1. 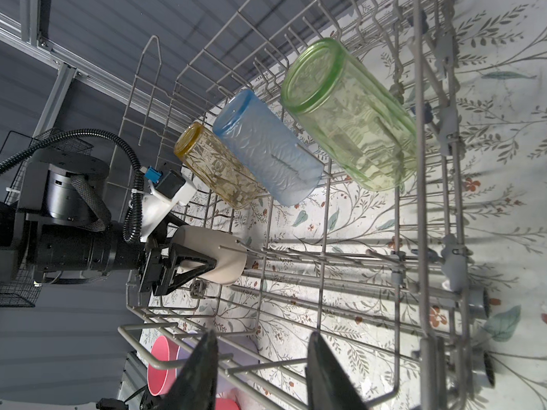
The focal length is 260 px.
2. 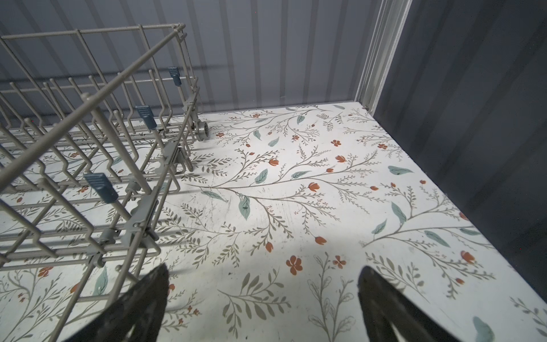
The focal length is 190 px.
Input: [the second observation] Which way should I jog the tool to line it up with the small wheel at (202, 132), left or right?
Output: left
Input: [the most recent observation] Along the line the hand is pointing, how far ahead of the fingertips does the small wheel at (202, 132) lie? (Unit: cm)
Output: 25.6
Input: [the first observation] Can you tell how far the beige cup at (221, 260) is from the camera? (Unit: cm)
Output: 37.8
